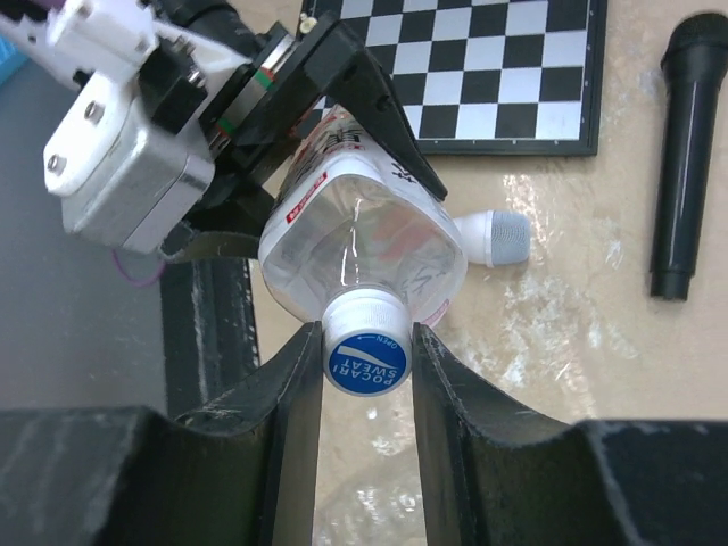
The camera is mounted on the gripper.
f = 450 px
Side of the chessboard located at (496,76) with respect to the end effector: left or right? Right
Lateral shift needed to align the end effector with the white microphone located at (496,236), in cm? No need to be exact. Right: 10cm
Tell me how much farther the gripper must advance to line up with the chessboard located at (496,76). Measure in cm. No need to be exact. About 33cm
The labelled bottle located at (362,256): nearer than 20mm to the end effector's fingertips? No
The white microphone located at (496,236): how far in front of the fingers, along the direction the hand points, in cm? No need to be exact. About 18cm
